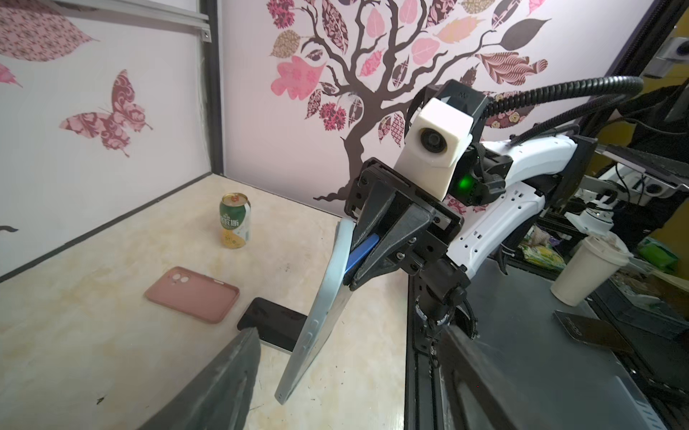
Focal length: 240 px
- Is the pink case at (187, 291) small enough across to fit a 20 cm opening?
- yes
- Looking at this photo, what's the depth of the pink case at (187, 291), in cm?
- 46.7 cm
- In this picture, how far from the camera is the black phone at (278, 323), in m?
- 0.451 m
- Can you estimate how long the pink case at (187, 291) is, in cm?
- 15.8 cm
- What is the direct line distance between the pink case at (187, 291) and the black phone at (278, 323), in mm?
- 188 mm
